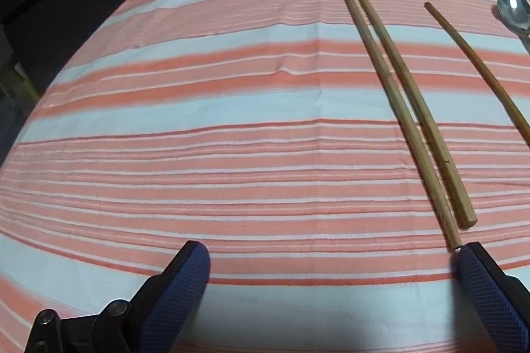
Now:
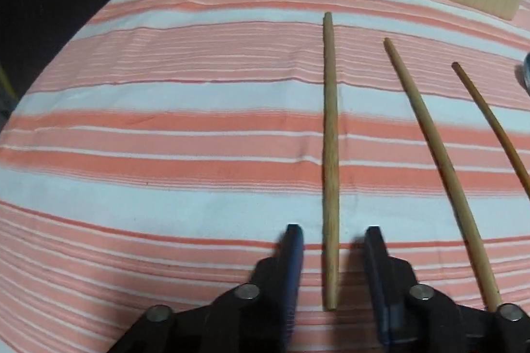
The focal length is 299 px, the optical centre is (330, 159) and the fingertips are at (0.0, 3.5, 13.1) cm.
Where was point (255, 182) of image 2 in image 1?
[240, 89]
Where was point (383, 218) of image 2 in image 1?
[343, 103]
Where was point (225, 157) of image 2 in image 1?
[218, 77]
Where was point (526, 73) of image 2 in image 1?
[500, 6]
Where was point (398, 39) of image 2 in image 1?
out of view
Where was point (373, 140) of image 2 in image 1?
[340, 55]
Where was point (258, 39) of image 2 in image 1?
[252, 3]
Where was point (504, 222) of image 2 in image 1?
[469, 113]
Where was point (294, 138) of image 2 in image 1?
[274, 59]
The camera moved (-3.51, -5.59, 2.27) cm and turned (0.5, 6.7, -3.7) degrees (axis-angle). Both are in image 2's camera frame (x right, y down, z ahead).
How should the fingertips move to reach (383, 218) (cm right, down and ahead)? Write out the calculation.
In image 1: (343, 103)
Lens distortion: small
With the camera's turn undone = (343, 103) rotated by (-0.5, -6.7, 3.7) degrees = (312, 105)
Shift in y = 105 - 218 = -113 px
Pixels from centre = 105 - 159 = -54 px
Depth = (focal length * move down - pixels from centre * move ahead) / shift = (299 * (-5.59) - (-54) * 2.27) / (-113) = (-1671.41 - (-122.58)) / (-113) = -1548.83 / (-113) = 13.7 cm
Right of the camera = (x - centre x) * depth / focal length = (383 - 330) * 13.7 / 299 = 2.4 cm
Down from the camera = (y - centre y) * depth / focal length = (218 - 159) * 13.7 / 299 = 2.7 cm
From the fingertips = (right, down, depth) - fingertips = (2.4, 2.7, 13.7) - (0.0, 3.5, 13.1) = (2.4, -0.8, 0.6) cm
If I closed now, would that point be between the fingertips? maybe
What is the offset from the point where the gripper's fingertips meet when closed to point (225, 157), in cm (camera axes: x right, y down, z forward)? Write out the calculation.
In image 1: (218, 77)
Lens distortion: too large to triangulate
Depth by eye ~ 14.6 cm
Right of the camera ~ -5.4 cm
Down from the camera ~ -0.1 cm
From the fingertips = (right, down, depth) - fingertips = (-5.4, -0.1, 14.6) - (0.0, 3.5, 13.1) = (-5.4, -3.6, 1.5) cm
If I closed now, would that point be between the fingertips? no
